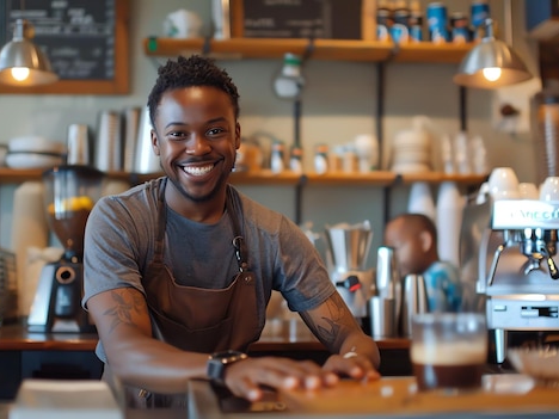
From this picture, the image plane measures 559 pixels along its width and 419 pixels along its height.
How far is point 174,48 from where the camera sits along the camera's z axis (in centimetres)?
356

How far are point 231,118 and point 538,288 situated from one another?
142cm

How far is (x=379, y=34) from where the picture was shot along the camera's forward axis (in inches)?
144

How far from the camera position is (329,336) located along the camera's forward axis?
6.87 feet

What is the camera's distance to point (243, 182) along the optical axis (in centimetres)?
365

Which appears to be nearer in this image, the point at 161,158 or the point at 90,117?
the point at 161,158

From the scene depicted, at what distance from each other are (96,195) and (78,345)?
2.48ft

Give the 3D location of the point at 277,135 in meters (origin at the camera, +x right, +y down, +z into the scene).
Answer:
(-0.01, -0.33, 3.79)

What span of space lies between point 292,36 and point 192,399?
2.63 m

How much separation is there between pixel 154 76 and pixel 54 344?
4.62 feet

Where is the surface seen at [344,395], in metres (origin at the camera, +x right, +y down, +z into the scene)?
(0.10, 0.27, 1.25)

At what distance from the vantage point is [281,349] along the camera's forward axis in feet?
9.41

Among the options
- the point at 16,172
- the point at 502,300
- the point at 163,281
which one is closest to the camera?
the point at 163,281

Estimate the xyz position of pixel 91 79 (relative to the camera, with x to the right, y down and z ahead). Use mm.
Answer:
(-825, -571, 3701)

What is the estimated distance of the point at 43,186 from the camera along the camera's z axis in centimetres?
354

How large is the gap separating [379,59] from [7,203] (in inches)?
68.7

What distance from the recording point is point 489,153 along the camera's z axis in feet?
12.6

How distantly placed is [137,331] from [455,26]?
2483 mm

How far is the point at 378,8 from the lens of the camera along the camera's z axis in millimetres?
3710

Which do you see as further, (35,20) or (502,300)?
(35,20)

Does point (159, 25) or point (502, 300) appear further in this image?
point (159, 25)

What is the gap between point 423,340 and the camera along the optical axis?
1.31 meters

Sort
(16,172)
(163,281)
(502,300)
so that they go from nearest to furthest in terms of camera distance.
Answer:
(163,281)
(502,300)
(16,172)
